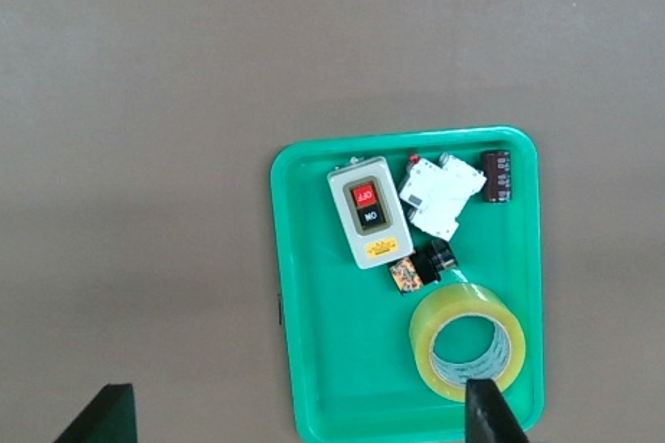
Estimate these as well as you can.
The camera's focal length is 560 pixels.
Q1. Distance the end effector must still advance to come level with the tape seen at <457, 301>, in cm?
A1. 37.9

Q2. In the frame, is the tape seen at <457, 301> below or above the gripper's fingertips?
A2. above

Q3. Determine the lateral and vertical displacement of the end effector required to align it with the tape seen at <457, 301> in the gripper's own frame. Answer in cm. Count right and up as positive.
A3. (12.6, -8.9)

